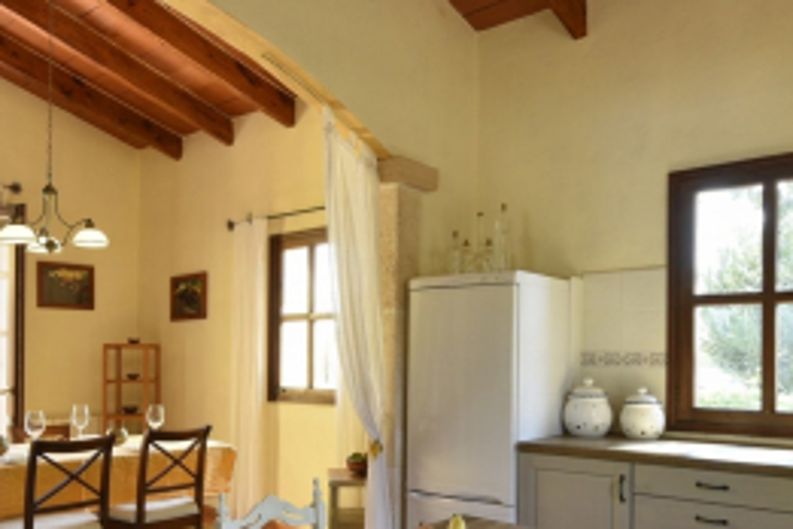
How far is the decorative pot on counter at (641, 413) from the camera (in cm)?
340.4
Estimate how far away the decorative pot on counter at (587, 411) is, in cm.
348.8
